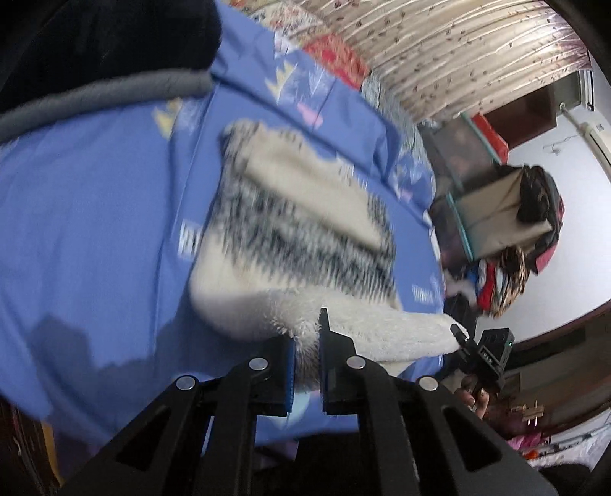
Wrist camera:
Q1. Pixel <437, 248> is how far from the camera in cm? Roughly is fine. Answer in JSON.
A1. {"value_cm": 95}

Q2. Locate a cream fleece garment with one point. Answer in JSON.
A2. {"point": [306, 237]}

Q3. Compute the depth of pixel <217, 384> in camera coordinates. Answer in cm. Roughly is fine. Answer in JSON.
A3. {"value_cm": 7}

